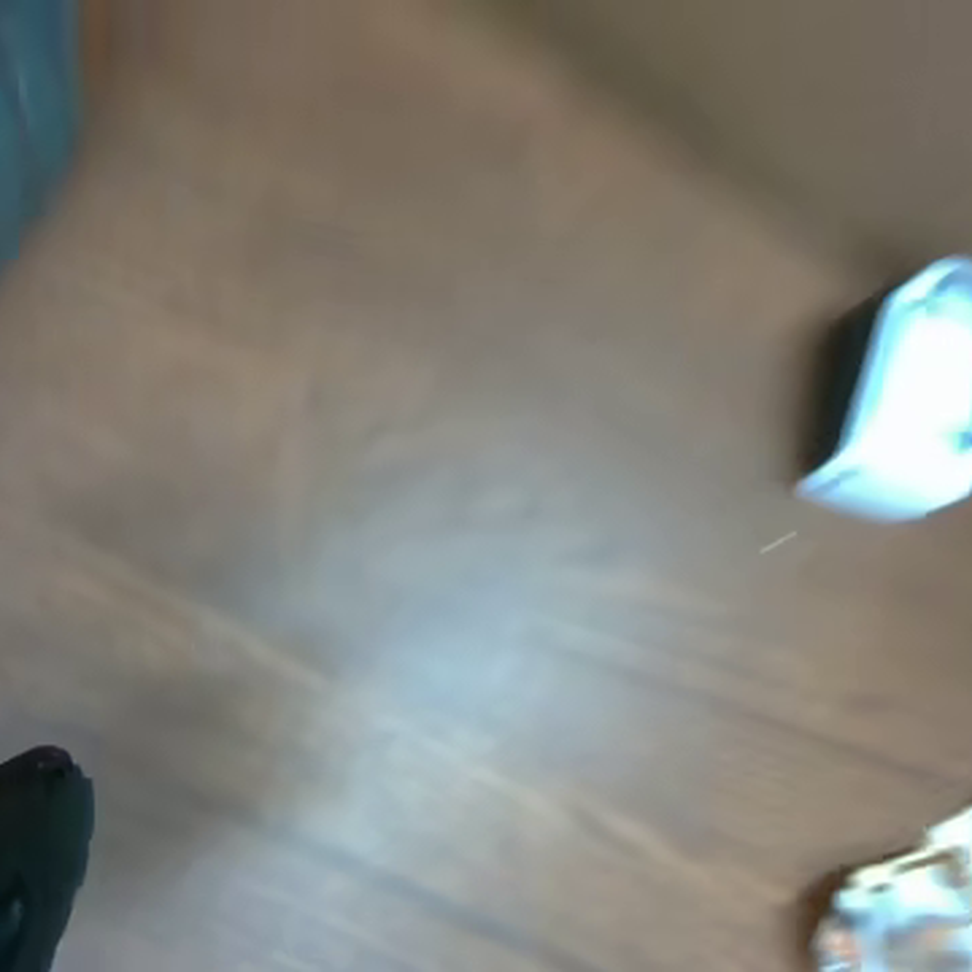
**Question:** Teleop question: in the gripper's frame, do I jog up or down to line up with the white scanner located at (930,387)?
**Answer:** down

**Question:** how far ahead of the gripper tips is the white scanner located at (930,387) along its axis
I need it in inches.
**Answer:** about 15.1in

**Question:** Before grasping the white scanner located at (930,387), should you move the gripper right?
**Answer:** yes

